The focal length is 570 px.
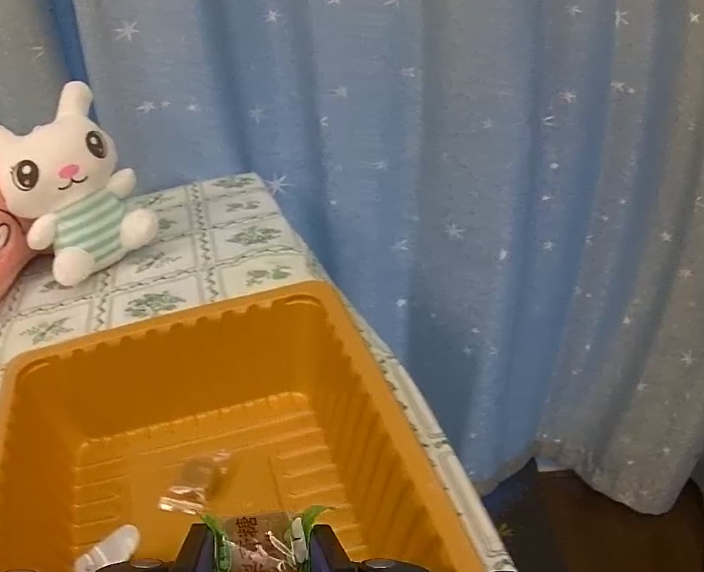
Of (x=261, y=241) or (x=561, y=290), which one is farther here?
(x=561, y=290)

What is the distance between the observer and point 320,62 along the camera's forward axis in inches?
28.02

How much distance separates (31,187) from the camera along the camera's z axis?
1.523 feet

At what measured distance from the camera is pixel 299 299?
35.4 cm

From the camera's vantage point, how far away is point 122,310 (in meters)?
0.466

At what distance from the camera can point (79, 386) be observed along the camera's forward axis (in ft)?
1.067

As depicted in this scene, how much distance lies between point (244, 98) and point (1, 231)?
0.350 m

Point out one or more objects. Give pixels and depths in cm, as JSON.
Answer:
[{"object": "orange tray", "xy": [338, 344], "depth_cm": 31.6}, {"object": "green-ended candy", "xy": [258, 550], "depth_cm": 12.3}]

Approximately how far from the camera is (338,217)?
0.824 metres

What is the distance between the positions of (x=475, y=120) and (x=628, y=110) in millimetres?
245

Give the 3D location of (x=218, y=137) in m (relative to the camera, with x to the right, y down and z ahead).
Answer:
(-0.162, -0.193, 0.705)

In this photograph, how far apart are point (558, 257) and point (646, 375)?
1.003 feet

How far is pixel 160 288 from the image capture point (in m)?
0.492

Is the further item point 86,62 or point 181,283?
point 86,62

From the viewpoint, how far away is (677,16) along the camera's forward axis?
0.668 m

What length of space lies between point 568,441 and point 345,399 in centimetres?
98.0

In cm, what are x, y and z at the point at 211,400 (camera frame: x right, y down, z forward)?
(-8.9, 7.2, 35.5)

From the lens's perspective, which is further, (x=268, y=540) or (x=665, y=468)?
(x=665, y=468)
